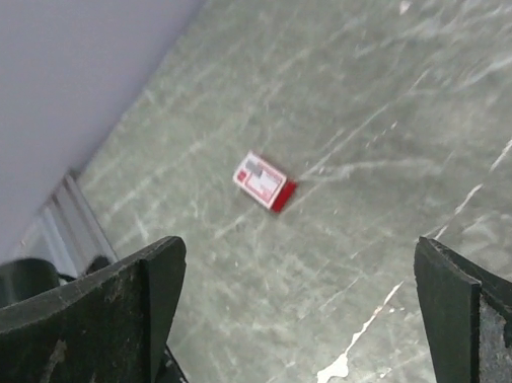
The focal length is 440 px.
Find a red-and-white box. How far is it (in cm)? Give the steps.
Location: (264, 181)
Edge pixels: (253, 197), (275, 167)
Size in the image = √((275 − 253)² + (197 − 167)²) = 37 px
Physical size ≈ 3.9 cm
Distance from the camera = focal length × physical size ÷ size in the image = 440 × 3.9 ÷ 37 = 46.4 cm
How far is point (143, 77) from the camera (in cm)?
67.5
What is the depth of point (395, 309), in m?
0.354
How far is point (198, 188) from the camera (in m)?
0.525
